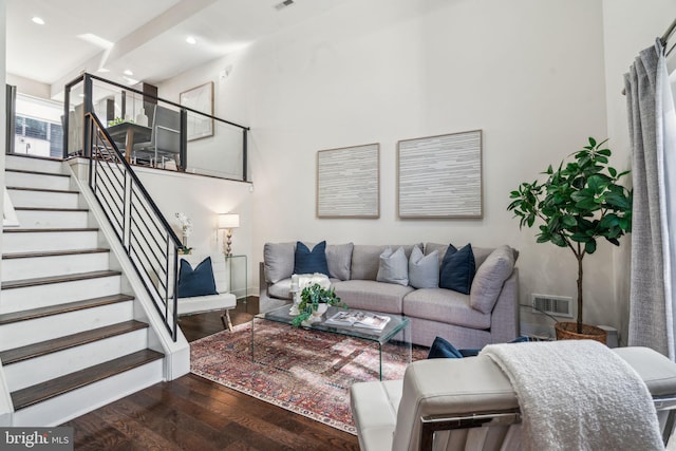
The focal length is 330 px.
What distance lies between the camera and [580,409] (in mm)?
592

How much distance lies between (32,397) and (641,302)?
11.5 feet

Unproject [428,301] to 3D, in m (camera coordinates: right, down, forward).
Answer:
(0.81, 0.68, 2.90)

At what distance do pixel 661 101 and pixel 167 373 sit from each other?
350 centimetres

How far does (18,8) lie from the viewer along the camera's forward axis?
4766 mm

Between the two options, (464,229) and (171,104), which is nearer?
(464,229)

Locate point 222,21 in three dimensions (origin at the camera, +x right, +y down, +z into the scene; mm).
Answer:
(-1689, -2977, 4750)

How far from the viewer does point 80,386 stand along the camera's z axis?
6.33ft

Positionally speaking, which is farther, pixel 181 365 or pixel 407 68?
pixel 407 68

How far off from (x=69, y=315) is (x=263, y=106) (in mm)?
3945

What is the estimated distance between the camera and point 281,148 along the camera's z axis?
4996mm

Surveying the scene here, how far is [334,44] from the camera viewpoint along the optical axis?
4.49m

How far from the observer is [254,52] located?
5332 millimetres

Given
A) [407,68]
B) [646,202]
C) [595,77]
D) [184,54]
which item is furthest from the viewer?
[184,54]

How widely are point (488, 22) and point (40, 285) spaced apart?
4.71 meters

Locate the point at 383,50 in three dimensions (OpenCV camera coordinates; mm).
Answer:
(579, -2209, 4098)

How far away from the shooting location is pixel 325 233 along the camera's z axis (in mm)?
4555

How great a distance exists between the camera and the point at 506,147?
3.40 meters

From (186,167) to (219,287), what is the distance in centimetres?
195

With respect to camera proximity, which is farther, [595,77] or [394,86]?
[394,86]

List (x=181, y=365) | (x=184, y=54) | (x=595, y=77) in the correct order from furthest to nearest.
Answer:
1. (x=184, y=54)
2. (x=595, y=77)
3. (x=181, y=365)

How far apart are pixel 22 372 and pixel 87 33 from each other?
5.89 meters

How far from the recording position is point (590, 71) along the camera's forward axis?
9.93 feet
